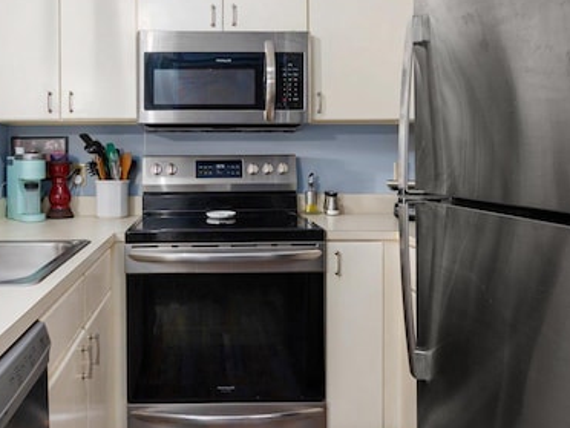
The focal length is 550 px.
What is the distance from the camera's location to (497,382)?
1.00 meters

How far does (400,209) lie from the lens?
4.23 feet

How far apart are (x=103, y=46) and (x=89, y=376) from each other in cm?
138

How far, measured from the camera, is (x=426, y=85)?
3.93 ft

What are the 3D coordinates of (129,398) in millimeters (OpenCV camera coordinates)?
(-579, 679, 2044)

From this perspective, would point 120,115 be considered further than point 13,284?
Yes

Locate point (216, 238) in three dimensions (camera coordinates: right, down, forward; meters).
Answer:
(-0.25, 0.09, 2.03)

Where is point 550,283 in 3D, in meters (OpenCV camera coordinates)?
(0.38, 0.10, 0.86)

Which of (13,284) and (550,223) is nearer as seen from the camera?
(550,223)

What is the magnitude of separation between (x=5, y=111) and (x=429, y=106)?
1.85m

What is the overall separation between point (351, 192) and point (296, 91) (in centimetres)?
65

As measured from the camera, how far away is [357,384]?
7.31 ft

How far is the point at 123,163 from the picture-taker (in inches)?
99.0

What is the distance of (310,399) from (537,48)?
1.63m

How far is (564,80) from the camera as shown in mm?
804

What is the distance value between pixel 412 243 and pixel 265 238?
0.52 meters

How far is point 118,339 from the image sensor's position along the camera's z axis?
205cm

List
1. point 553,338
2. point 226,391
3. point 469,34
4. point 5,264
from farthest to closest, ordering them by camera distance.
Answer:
point 226,391
point 5,264
point 469,34
point 553,338

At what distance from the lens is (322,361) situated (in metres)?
2.14

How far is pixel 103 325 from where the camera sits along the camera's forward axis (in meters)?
1.87

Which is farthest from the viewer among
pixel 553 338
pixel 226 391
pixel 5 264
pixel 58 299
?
pixel 226 391

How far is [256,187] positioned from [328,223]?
0.43 meters

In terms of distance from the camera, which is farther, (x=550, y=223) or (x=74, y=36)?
(x=74, y=36)
